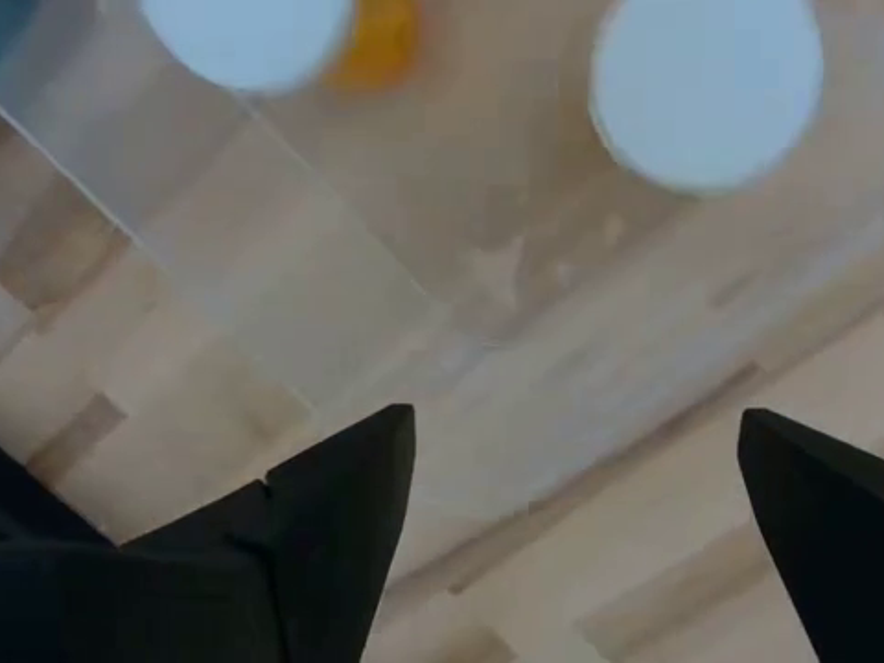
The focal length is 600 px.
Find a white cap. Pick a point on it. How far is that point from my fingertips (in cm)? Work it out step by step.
Where the fingertips would meet: at (588, 441), depth ≈ 11.0 cm
White cap: at (256, 45), depth ≈ 11.7 cm
Ahead = object depth - fingertip depth = 11.7 - 11.0 = 0.7 cm
Right of the fingertips ≈ -6.5 cm
Down from the fingertips ≈ -7.7 cm
Straight-line distance = √(ahead² + right² + down²) = √(0.7² + (-6.5)² + (-7.7)²) = 10.1 cm
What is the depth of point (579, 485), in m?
0.210
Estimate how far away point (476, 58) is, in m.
0.182
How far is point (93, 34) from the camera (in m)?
0.187
